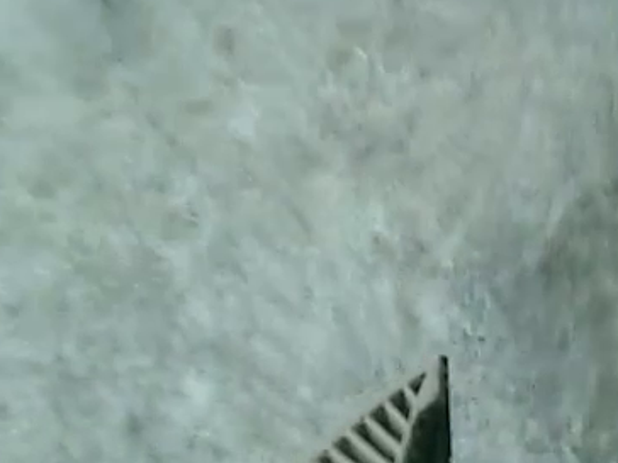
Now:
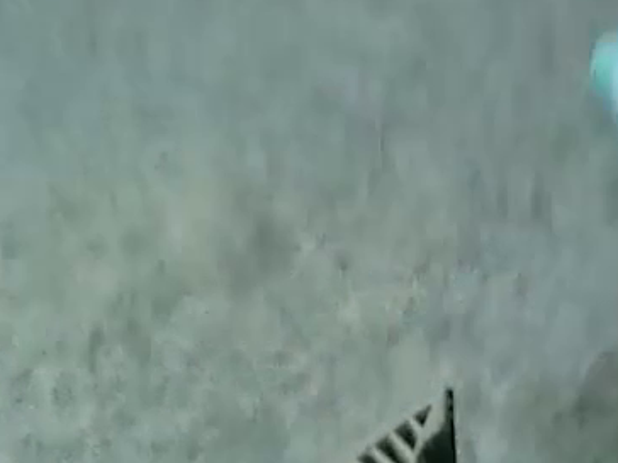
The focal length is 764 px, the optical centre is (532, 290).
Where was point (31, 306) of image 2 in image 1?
out of view
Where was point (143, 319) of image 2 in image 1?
out of view
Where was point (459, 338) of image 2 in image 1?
[388, 164]
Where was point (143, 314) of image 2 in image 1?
out of view
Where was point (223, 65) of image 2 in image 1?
out of view
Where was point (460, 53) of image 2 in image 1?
out of view
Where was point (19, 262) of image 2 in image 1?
out of view
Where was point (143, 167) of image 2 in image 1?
out of view
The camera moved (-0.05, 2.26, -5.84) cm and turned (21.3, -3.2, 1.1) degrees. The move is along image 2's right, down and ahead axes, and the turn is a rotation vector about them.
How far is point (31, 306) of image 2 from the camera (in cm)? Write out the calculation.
In image 1: out of view, so can't triangulate
Depth ~ 25.4 cm
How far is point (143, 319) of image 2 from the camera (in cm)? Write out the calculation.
In image 1: out of view, so can't triangulate
Depth ~ 24.7 cm
